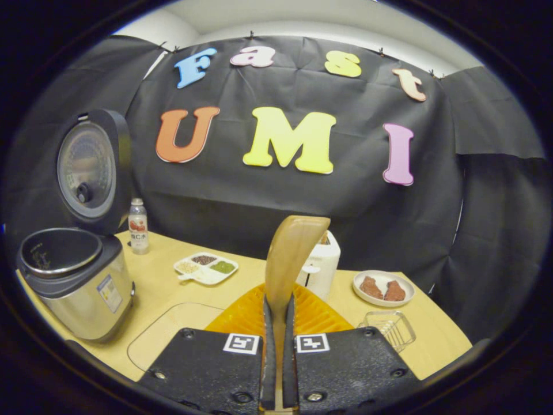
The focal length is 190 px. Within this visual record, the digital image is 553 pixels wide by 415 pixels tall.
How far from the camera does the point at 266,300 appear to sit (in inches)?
4.23

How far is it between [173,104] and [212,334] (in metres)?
1.055

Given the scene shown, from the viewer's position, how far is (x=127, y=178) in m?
0.754

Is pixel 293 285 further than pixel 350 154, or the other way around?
pixel 350 154

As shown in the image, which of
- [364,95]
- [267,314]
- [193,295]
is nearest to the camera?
[267,314]

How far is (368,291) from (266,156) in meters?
0.654

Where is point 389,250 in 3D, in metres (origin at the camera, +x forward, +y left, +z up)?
(0.692, -0.504, -0.214)

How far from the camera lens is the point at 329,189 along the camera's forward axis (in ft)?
2.282

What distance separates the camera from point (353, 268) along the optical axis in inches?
28.01

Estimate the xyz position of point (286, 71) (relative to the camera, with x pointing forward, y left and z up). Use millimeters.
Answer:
(682, -51, 774)

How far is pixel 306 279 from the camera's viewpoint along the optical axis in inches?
13.96

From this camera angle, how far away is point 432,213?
0.647 m

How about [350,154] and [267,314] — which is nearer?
[267,314]

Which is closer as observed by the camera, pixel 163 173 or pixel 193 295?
pixel 193 295

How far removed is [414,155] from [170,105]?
1.223 metres

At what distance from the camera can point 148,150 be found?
727 millimetres

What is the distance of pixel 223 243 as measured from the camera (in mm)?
744

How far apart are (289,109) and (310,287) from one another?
2.503ft

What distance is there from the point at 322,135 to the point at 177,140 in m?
0.655

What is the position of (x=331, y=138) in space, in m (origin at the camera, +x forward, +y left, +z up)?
(0.691, -0.227, 0.326)

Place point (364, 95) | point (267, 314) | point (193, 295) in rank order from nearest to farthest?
point (267, 314), point (193, 295), point (364, 95)

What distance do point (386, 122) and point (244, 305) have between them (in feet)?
3.024

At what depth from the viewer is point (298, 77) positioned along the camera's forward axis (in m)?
0.683
